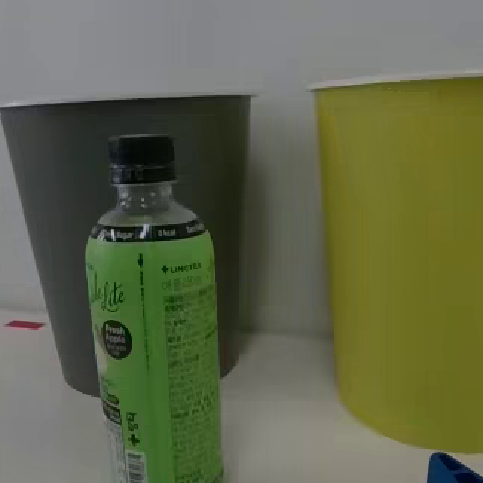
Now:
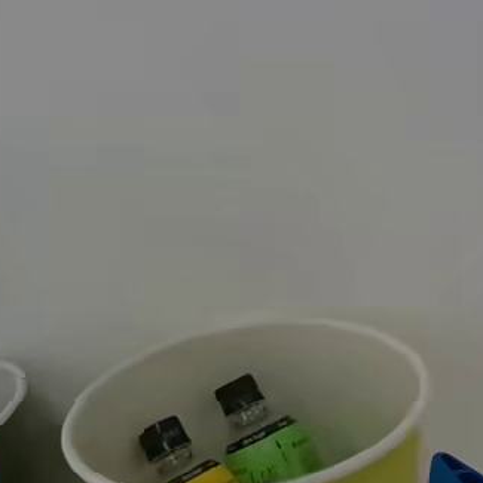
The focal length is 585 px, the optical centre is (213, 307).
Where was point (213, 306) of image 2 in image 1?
[432, 57]
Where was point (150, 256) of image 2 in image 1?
[386, 0]
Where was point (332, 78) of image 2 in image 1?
out of view
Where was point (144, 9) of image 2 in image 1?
out of view
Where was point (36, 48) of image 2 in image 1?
out of view
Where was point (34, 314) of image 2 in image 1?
[266, 52]
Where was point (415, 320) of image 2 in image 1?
out of view
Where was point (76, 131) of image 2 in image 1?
out of view
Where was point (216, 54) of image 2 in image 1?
out of view
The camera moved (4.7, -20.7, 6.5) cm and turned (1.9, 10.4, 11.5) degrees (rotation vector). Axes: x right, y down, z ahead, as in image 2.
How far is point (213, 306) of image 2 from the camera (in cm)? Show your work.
Same point in image 1: (432, 57)
Lens distortion: small
With the camera's turn undone = (432, 57) rotated by (-1.9, -10.4, -11.5) degrees = (268, 63)
Disparity in y = 63 − 306 = -243 px
Pixels from centre = 63 − 307 = -244 px
Depth = (focal length × move down − pixels from centre × move ahead) / disparity = (585 × (-20.7) − (-244) × 6.5) / (-243) = (-12109.5 − (-1586)) / (-243) = -10523.5 / (-243) = 43.3 cm
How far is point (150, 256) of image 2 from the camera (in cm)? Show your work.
Same point in image 1: (386, 0)
Lens distortion: small
With the camera's turn undone = (386, 0) rotated by (-1.9, -10.4, -11.5) degrees = (215, 15)
Disparity in y = 15 − 256 = -241 px
Pixels from centre = 15 − 307 = -292 px
Depth = (focal length × move down − pixels from centre × move ahead) / disparity = (585 × (-20.7) − (-292) × 6.5) / (-241) = (-12109.5 − (-1898)) / (-241) = -10211.5 / (-241) = 42.4 cm
